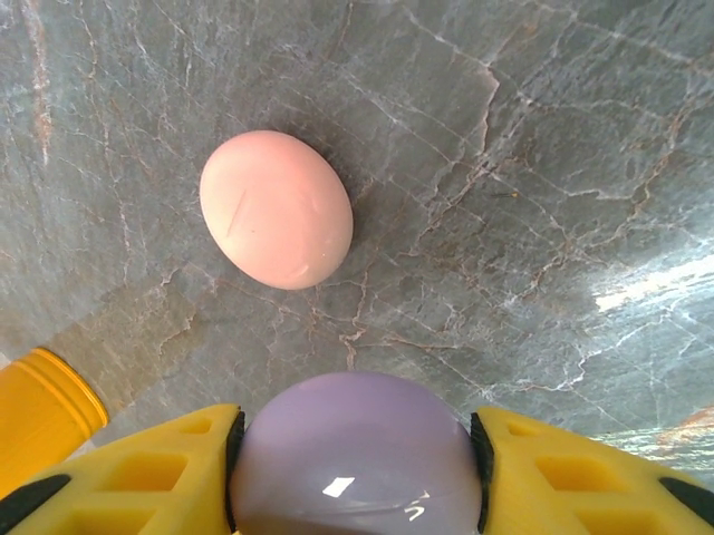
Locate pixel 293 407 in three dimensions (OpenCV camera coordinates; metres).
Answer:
(-0.013, 0.027, 0.082)

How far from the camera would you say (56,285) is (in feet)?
0.92

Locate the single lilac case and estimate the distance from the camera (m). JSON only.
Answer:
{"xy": [356, 458], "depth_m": 0.075}

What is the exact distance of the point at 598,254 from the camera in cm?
10.3

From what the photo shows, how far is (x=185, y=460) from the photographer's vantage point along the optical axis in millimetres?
69

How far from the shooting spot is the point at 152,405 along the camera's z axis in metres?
0.31

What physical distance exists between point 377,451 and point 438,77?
0.08 m

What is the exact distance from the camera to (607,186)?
95 millimetres

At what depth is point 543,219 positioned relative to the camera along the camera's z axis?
10.5cm

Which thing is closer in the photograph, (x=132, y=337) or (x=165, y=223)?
(x=165, y=223)

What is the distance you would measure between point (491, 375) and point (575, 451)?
0.07 metres

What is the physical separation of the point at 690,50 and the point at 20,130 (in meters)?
0.25

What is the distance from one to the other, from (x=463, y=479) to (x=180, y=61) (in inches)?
5.43

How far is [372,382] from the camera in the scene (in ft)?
0.28

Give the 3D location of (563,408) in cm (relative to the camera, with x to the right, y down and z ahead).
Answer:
(6.2, 4.4, 13.2)

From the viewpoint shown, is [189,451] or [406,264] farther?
[406,264]

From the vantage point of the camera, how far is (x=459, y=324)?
0.444 ft

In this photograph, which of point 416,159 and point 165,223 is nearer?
point 416,159
